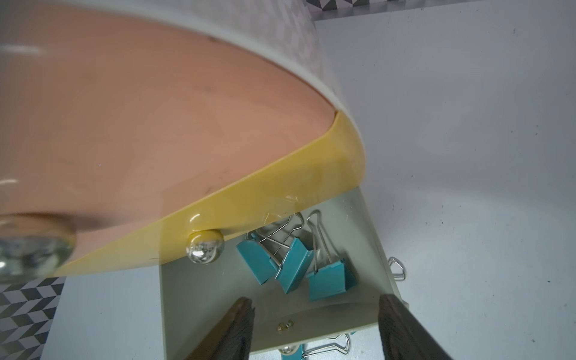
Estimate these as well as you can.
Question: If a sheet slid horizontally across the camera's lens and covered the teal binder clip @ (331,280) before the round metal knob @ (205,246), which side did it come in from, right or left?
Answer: right

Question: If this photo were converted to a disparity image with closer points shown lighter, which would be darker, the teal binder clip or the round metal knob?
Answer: the teal binder clip

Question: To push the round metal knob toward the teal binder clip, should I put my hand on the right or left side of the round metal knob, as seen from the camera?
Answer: left

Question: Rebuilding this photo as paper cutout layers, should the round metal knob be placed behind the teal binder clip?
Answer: no

